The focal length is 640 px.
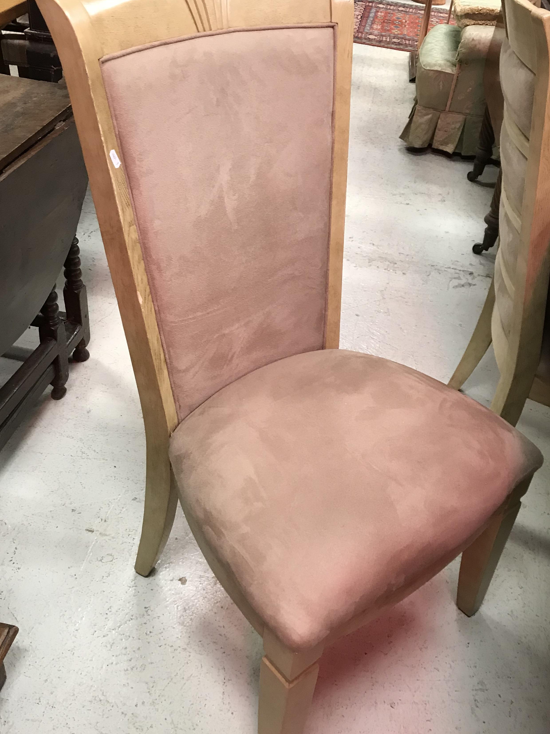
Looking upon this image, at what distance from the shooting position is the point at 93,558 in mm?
1348

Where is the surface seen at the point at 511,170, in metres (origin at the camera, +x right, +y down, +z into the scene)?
(0.44, -0.36, 1.17)

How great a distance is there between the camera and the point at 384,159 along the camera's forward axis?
3.01 m

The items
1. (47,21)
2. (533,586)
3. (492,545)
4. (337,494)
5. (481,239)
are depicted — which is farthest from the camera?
(481,239)

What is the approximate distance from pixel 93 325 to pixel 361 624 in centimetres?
132

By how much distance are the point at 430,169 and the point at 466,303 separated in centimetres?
107

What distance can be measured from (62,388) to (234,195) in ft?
3.13

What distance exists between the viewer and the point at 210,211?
92 centimetres

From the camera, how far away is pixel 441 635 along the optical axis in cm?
128

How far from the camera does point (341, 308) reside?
1561 millimetres

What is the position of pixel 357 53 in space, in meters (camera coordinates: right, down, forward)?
(0.53, -2.01, 4.04)

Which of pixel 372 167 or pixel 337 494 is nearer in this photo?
pixel 337 494

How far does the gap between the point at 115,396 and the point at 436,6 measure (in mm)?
4770

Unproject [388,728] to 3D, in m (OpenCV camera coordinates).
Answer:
(0.20, 0.63, 1.14)

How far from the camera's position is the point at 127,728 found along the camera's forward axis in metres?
1.11

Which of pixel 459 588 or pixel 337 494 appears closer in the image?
pixel 337 494

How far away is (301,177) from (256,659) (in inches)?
34.6

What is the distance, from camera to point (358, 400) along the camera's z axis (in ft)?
3.40

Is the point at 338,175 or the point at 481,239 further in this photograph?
the point at 481,239

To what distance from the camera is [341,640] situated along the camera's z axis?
1226mm

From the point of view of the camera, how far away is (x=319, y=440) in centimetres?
96

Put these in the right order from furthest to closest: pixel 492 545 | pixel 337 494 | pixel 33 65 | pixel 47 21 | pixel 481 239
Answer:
pixel 481 239, pixel 33 65, pixel 492 545, pixel 337 494, pixel 47 21

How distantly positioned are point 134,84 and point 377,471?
0.61m
